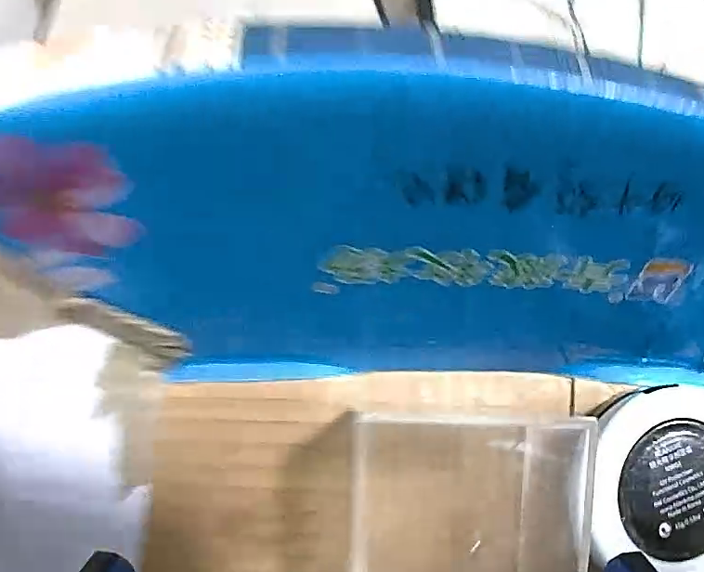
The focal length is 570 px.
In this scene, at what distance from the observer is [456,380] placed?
0.22 m

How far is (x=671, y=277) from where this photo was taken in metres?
0.16

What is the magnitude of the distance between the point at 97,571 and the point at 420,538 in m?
0.14

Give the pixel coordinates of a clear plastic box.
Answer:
(469, 533)

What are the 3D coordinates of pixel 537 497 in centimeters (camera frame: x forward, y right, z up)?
(20.3, 7.3, -8.1)

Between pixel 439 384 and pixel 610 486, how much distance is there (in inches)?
3.05

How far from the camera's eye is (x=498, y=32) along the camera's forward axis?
619 millimetres

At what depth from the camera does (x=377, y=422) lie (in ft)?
0.71

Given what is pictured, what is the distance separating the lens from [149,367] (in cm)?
21.1

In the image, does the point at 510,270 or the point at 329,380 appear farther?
the point at 329,380

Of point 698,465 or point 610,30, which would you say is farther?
point 610,30

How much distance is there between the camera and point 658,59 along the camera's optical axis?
2.041 feet

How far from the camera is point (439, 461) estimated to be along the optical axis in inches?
8.40

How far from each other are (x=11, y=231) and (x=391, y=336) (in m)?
0.13

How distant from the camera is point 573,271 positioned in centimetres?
16.0

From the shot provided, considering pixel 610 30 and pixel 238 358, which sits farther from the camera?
pixel 610 30

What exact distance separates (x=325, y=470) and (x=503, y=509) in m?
0.07

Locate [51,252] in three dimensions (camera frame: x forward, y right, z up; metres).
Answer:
(0.153, -0.089, 0.013)
